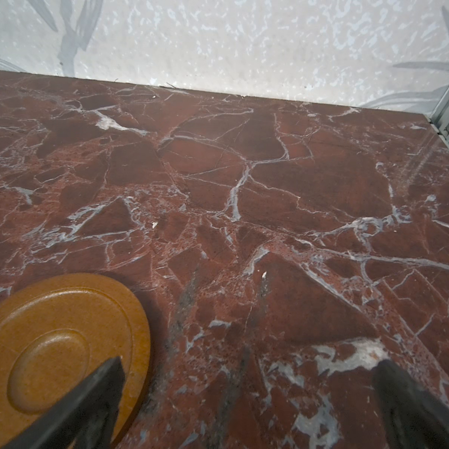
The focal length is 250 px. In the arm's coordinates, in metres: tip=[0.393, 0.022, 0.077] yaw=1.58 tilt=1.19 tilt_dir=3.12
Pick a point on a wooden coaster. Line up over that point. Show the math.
Wooden coaster: at (73, 321)
Going straight down, the gripper lands at: (233, 403)
Error right in the picture ≈ -0.101 m
Error up in the picture ≈ 0.039 m
Picture right, in the arm's axes = (cos(yaw), sin(yaw)) = (cos(1.58), sin(1.58)) = (-0.009, 1.000)
Picture up, in the arm's axes = (-sin(yaw), cos(yaw)) = (-1.000, -0.009)
Move = error right * picture right + error up * picture up = -0.101 * (-0.009, 1.000) + 0.039 * (-1.000, -0.009) = (-0.038, -0.101) m
Target = tip + move = (0.393, 0.022) + (-0.038, -0.101) = (0.355, -0.079) m
Distance to move = sqrt((-0.038)^2 + (-0.101)^2) = 0.108 m
Already lined up (within 0.02 m)? 0.108 >= 0.02, so no
